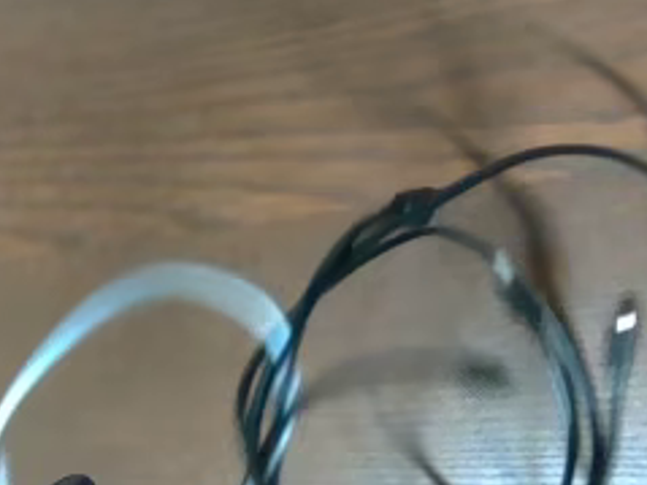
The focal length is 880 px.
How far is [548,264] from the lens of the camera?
15.03 inches

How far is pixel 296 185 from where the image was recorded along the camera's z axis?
1.446ft

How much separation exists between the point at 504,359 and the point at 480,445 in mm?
42

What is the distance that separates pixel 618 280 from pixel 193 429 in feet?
0.762

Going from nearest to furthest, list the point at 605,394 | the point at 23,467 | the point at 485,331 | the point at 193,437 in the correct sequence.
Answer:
the point at 605,394 < the point at 485,331 < the point at 193,437 < the point at 23,467

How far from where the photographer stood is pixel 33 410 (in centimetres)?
51.7

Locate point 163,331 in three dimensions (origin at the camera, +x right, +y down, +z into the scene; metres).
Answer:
(-0.082, 0.047, 0.476)

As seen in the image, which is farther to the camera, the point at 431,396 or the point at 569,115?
the point at 431,396

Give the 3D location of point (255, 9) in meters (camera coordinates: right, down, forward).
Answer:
(-0.033, -0.118, 0.453)

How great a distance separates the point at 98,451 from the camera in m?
0.496

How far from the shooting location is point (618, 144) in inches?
14.49

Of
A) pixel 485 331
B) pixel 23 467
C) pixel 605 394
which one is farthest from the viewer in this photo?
pixel 23 467

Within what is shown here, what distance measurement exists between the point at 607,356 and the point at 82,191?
0.974 ft

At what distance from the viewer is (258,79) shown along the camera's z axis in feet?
1.482

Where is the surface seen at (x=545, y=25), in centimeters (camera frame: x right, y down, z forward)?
(10.0, -9.7, 38.4)

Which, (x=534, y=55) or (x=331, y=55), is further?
(x=331, y=55)

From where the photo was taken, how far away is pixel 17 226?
0.524m

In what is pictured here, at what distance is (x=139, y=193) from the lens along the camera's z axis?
48.5 cm

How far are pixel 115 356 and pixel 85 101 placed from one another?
5.54 inches

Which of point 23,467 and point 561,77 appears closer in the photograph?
point 561,77

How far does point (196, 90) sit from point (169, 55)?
0.026m

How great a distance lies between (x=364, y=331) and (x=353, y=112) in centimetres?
10.6

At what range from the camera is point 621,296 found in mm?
367
